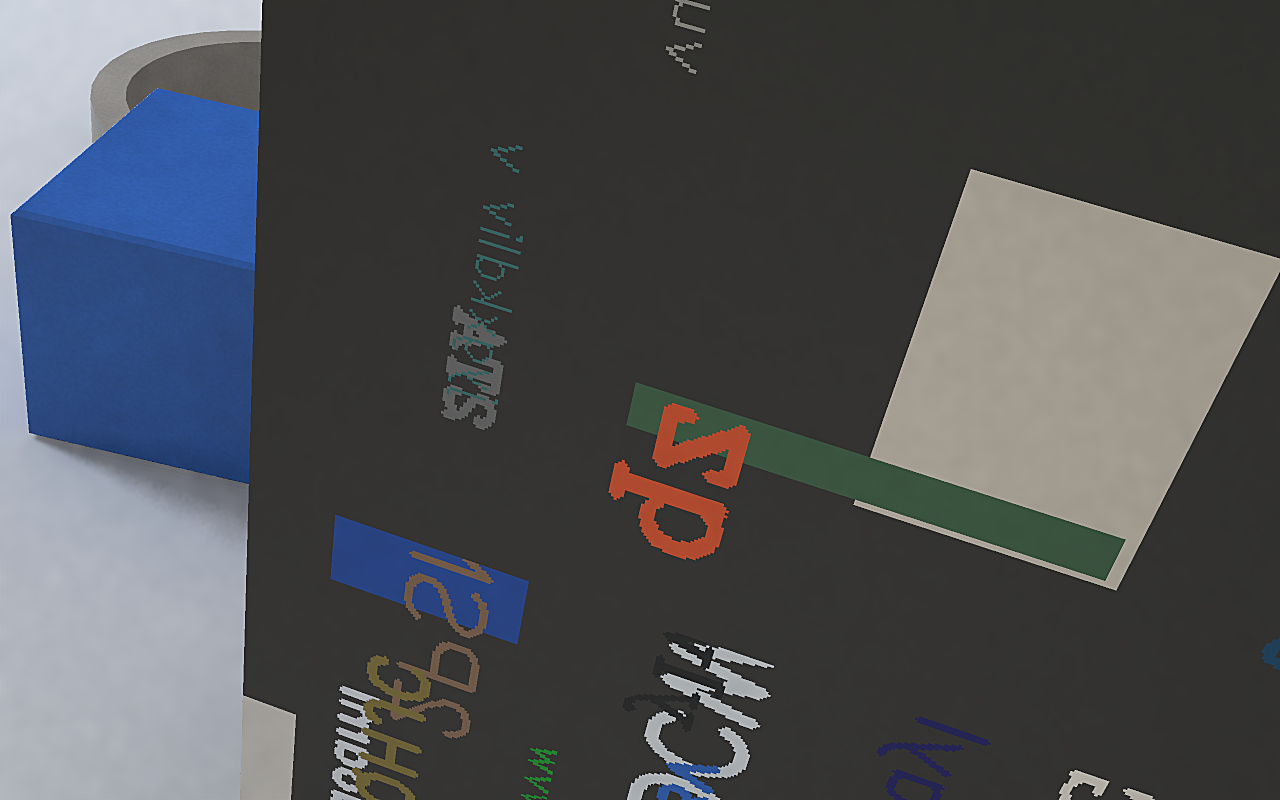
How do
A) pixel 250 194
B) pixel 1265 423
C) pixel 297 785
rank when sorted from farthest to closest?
pixel 250 194, pixel 297 785, pixel 1265 423

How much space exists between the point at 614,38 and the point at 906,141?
0.072ft

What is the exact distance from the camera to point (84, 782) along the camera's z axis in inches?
8.12

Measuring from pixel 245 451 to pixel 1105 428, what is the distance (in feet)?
0.63

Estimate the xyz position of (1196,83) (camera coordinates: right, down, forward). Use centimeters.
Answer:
(3.6, -2.0, 9.0)

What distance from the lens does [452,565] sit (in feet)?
0.43

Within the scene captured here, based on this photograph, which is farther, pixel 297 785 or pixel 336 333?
pixel 297 785

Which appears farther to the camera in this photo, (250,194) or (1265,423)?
(250,194)

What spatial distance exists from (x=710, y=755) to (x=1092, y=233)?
0.209 ft

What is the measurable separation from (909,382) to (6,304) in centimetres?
24.9

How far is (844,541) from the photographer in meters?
0.12

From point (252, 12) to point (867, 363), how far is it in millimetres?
394

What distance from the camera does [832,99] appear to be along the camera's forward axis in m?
0.10

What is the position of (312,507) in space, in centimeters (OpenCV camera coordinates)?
(-3.1, 1.0, 13.2)

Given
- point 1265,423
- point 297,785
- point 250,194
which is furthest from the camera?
point 250,194

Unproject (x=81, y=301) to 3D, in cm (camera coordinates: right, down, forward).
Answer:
(-9.9, -1.7, 24.7)

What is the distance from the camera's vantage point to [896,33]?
0.307ft

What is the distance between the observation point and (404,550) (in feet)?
0.43

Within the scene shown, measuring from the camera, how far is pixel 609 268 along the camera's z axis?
109 mm

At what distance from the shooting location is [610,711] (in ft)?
0.44

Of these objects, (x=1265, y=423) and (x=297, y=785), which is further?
(x=297, y=785)

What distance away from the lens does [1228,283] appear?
0.10 meters
